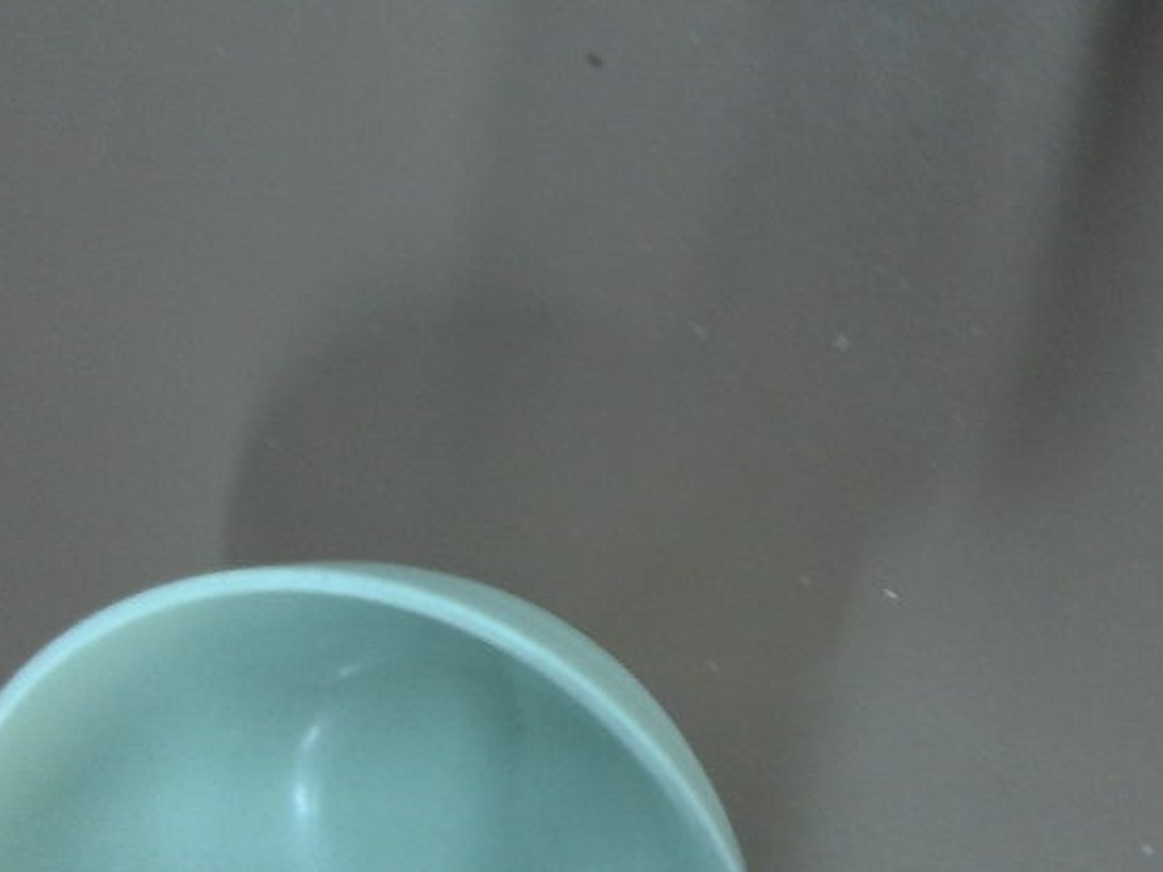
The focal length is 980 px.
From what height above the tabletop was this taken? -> The camera is at 21.0 centimetres.
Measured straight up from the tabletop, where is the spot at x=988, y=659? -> Its height is 0.0 centimetres.
